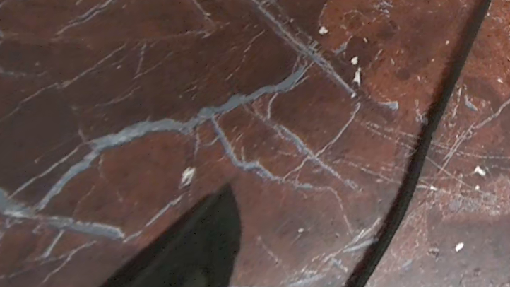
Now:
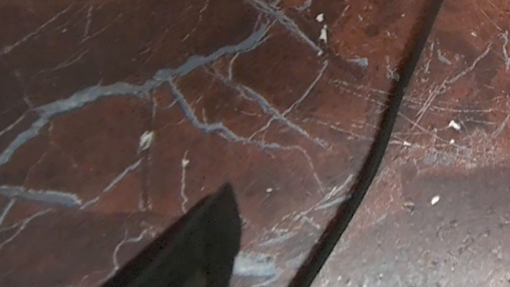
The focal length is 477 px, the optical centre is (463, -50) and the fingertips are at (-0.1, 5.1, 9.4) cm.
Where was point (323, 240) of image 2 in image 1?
[350, 283]
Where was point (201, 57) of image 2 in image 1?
[243, 96]
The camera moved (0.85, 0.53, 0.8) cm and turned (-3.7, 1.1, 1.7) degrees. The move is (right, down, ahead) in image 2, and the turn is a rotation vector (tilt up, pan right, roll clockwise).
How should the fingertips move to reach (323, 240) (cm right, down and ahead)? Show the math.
Match in image 1: (350, 283)
Lens distortion: small
With the camera's turn undone = (350, 283) rotated by (3.7, -1.1, -1.7) degrees = (354, 244)
Parallax in x = 354 - 323 = 31 px
Pixels from centre = 354 - 463 = -109 px
Depth = (focal length * move right - pixels from centre * move ahead) / parallax = (477 * 0.85 - (-109) * 0.8) / 31 = (405.45 - (-87.2)) / 31 = 492.65 / 31 = 15.9 cm
Right of the camera ~ -4.6 cm
Down from the camera ~ 9.0 cm
From the fingertips = (right, down, depth) - fingertips = (-4.6, 9.0, 15.9) - (-0.1, 5.1, 9.4) = (-4.5, 3.9, 6.5) cm
Between the fingers? no
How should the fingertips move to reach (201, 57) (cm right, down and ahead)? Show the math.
Match in image 1: (243, 96)
Lens distortion: small
With the camera's turn undone = (243, 96) rotated by (3.7, -1.1, -1.7) degrees = (240, 71)
Parallax in x = 240 - 201 = 39 px
Pixels from centre = 240 - 463 = -223 px
Depth = (focal length * move right - pixels from centre * move ahead) / parallax = (477 * 0.85 - (-223) * 0.8) / 39 = (405.45 - (-178.4)) / 39 = 583.85 / 39 = 15.0 cm
Right of the camera ~ -8.3 cm
Down from the camera ~ 3.1 cm
From the fingertips = (right, down, depth) - fingertips = (-8.3, 3.1, 15.0) - (-0.1, 5.1, 9.4) = (-8.2, -2.0, 5.6) cm
Between the fingers? no
